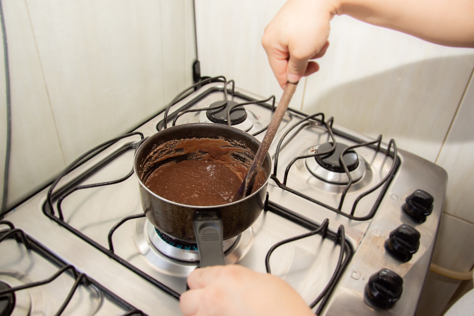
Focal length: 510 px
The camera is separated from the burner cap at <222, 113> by 0.89 m.
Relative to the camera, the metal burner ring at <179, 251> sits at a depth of 0.68 m.
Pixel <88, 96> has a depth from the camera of 0.86 m.
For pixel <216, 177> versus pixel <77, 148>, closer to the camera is pixel <216, 177>.
